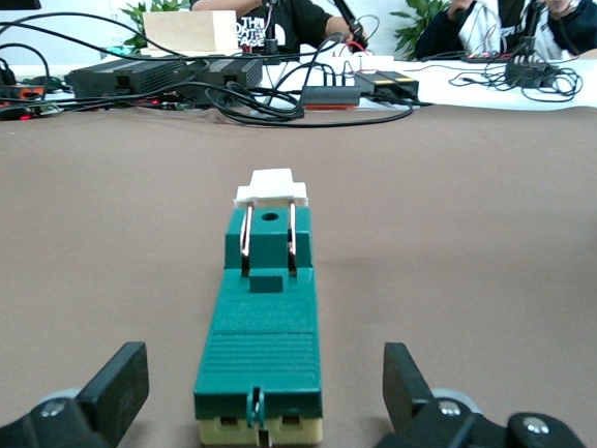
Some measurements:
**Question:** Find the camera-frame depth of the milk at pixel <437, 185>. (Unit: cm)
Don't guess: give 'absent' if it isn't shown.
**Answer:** absent

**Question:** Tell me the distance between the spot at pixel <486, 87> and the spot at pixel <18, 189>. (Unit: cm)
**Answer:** Approx. 78.6 centimetres.

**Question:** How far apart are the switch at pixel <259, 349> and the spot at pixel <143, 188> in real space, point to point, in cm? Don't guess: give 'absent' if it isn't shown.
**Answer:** Approx. 25.3 centimetres.

